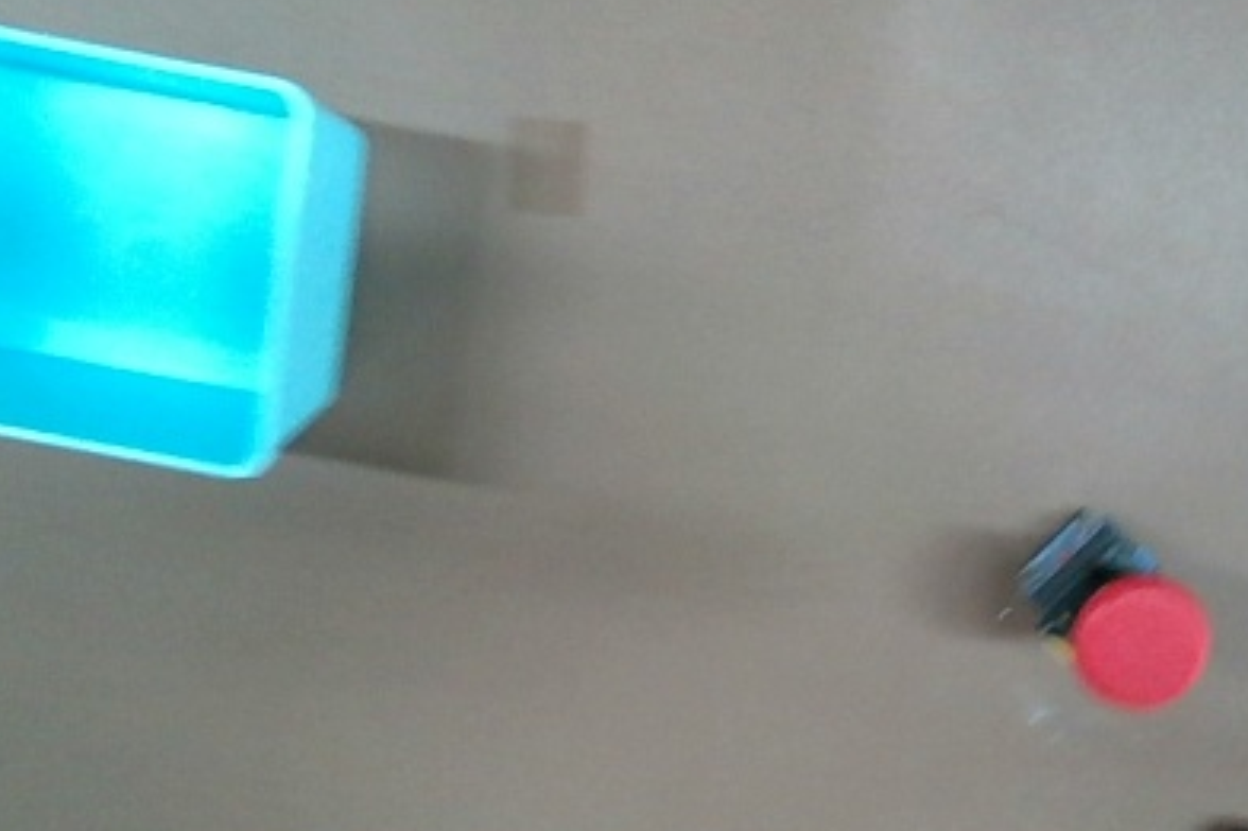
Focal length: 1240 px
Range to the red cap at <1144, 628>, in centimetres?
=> 36.1 cm.
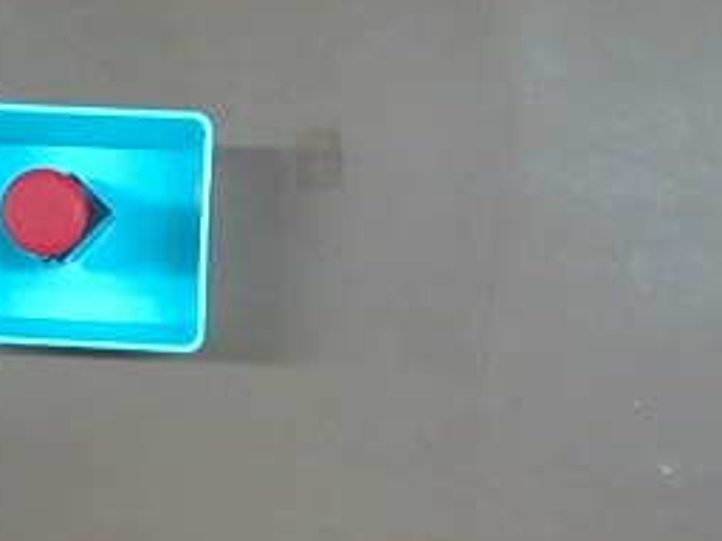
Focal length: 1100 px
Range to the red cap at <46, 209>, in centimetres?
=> 49.3 cm.
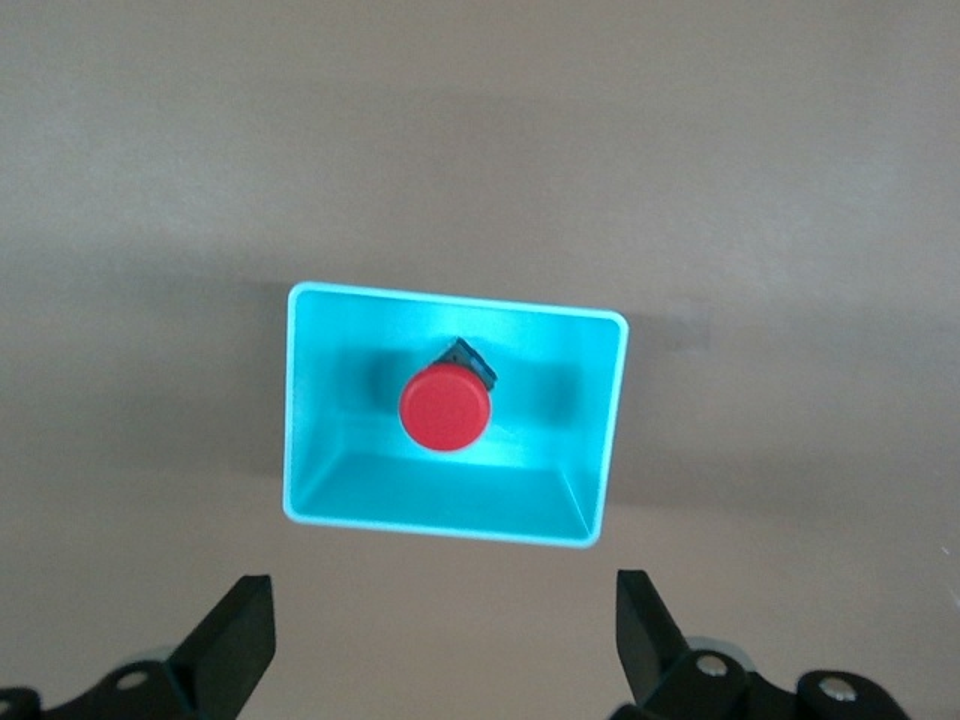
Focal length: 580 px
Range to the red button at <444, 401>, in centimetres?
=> 25.0 cm.
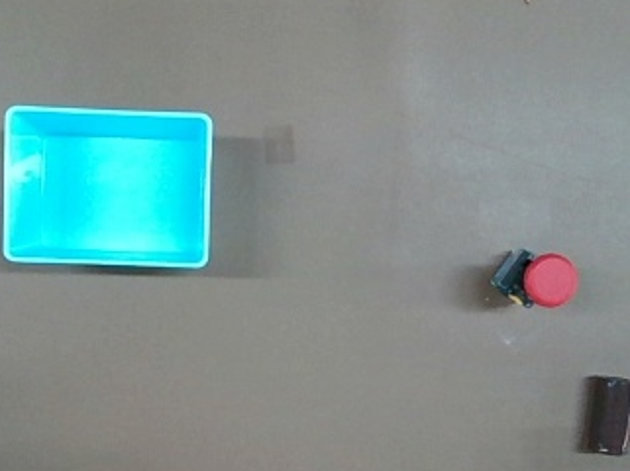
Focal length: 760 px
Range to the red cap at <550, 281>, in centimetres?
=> 55.7 cm.
